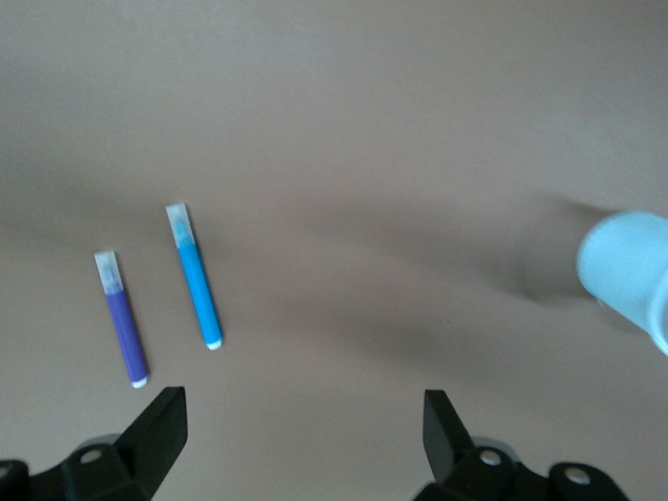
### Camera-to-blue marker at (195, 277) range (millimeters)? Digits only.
345

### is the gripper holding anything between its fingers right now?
no, there's nothing between the gripper's fingers.

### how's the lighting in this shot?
dim and uneven, with soft shadows

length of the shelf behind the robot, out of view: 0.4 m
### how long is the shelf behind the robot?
the shelf behind the robot is 0.4 m long.

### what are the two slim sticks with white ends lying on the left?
they look like a pair of markers.

